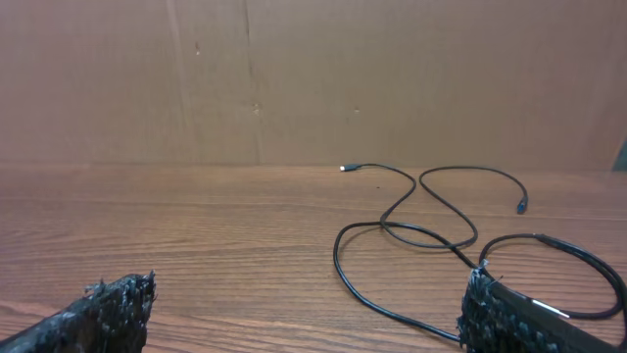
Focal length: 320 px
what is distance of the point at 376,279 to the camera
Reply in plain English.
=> It's roughly 13.8 inches from the lens.
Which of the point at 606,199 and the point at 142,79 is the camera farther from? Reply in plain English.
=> That's the point at 142,79.
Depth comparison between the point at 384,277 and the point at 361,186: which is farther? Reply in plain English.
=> the point at 361,186
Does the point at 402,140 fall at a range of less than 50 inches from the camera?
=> yes
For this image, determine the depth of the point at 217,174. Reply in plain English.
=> About 24.4 inches.
